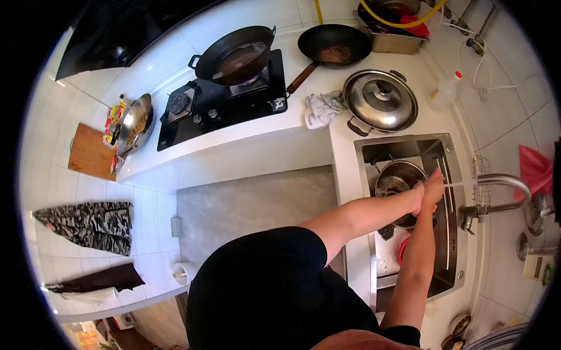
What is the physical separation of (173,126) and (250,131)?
2.101 feet

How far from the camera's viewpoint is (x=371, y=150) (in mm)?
652

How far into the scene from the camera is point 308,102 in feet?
1.943

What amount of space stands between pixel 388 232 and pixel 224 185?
129.7 centimetres

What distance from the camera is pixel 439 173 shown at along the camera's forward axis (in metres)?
0.379

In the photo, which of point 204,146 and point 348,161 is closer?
point 348,161

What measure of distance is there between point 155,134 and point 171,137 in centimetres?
10.7

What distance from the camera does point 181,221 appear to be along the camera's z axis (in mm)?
1525

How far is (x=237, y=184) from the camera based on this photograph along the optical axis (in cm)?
147.9

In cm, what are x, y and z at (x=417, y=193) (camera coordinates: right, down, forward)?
(32.6, 3.2, 38.7)

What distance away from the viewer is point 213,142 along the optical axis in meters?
0.641

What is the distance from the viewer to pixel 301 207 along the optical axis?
133.7 cm

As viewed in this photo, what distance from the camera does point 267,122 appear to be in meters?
0.633

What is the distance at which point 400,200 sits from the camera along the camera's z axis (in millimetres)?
377

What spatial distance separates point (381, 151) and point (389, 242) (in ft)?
1.266

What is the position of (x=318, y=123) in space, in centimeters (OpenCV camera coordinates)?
(8.6, -19.9, 58.3)

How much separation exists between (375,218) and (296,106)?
507mm

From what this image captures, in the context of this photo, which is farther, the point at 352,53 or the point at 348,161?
the point at 352,53

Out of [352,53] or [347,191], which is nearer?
[347,191]

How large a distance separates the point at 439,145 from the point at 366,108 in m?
0.343

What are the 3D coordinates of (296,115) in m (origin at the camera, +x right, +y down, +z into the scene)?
(0.012, -0.242, 0.629)
